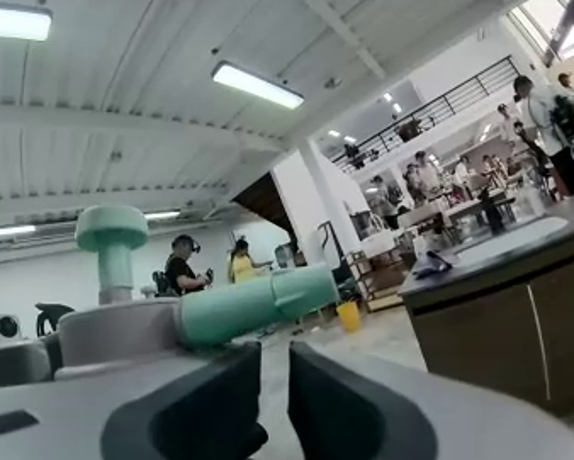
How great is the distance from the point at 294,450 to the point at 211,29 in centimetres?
316.1

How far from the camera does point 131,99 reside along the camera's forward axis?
210.2 centimetres

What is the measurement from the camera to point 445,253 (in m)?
1.096

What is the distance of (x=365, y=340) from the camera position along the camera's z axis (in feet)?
8.542

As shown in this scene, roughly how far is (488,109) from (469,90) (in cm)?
89.8

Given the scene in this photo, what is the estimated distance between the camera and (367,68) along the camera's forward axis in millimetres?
3161

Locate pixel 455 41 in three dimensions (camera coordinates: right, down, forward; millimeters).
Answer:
(2297, -2468, 2586)

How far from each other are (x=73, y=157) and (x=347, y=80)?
3.775 m

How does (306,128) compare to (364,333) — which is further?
(306,128)

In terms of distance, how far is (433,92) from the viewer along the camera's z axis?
7377 mm

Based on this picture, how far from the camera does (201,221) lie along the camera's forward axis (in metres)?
5.375

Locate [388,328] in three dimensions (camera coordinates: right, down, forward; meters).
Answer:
(1.113, 1.086, 2.655)

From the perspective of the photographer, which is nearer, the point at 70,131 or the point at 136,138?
the point at 70,131

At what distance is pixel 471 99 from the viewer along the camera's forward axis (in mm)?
6882

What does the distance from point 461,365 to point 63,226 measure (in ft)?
17.330

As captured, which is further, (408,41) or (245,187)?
(245,187)

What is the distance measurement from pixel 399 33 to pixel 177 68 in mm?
2687

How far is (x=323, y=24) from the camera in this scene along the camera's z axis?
2.137 meters

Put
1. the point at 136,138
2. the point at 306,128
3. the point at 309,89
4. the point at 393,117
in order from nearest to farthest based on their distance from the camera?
the point at 136,138
the point at 309,89
the point at 306,128
the point at 393,117

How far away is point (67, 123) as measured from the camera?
5.878ft

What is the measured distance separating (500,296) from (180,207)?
4.973 meters

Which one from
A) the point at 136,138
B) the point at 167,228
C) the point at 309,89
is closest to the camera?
the point at 136,138

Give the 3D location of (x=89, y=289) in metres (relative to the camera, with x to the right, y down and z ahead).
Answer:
(-3.583, 1.131, 3.882)
